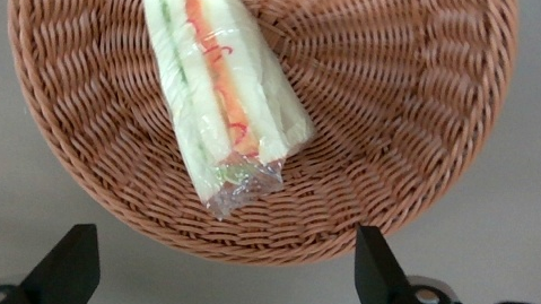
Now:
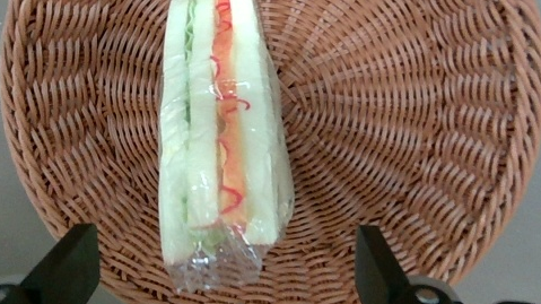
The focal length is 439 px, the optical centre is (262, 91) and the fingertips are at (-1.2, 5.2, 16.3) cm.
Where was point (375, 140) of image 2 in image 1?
[370, 46]
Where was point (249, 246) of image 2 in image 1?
[265, 165]
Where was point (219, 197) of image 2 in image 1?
[228, 134]
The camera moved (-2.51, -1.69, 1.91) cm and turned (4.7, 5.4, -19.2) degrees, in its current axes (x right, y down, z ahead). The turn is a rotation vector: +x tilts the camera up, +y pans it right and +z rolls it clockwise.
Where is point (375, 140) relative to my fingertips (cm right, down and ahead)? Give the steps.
In image 1: (370, 46)
Lens distortion: small
Without the rotation = (370, 46) rotated by (-4.7, -5.4, 19.2) degrees = (330, 112)
Disparity in x = 330 - 375 = -45 px
Pixels from centre = 330 - 262 = 68 px
Depth = (focal length * move right - pixels from centre * move ahead) / disparity = (439 * (-2.51) - 68 * 1.91) / (-45) = (-1101.89 - 129.88) / (-45) = -1231.77 / (-45) = 27.4 cm
Right of the camera = (x - centre x) * depth / focal length = (375 - 262) * 27.4 / 439 = 7.1 cm
Down from the camera = (y - centre y) * depth / focal length = (140 - 91) * 27.4 / 439 = 3.1 cm
From the fingertips = (right, down, depth) - fingertips = (7.1, 3.1, 27.4) - (-1.2, 5.2, 16.3) = (8.3, -2.1, 11.1) cm
Between the fingers? no
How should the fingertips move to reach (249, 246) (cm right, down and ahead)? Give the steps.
In image 1: (265, 165)
Lens distortion: small
Without the rotation = (265, 165) rotated by (-4.7, -5.4, 19.2) degrees = (193, 192)
Disparity in x = 193 - 249 = -56 px
Pixels from centre = 193 - 262 = -69 px
Depth = (focal length * move right - pixels from centre * move ahead) / disparity = (439 * (-2.51) - (-69) * 1.91) / (-56) = (-1101.89 - (-131.79)) / (-56) = -970.1 / (-56) = 17.3 cm
Right of the camera = (x - centre x) * depth / focal length = (249 - 262) * 17.3 / 439 = -0.5 cm
Down from the camera = (y - centre y) * depth / focal length = (246 - 91) * 17.3 / 439 = 6.1 cm
From the fingertips = (right, down, depth) - fingertips = (-0.5, 6.1, 17.3) - (-1.2, 5.2, 16.3) = (0.7, 0.9, 1.0) cm
Between the fingers? maybe
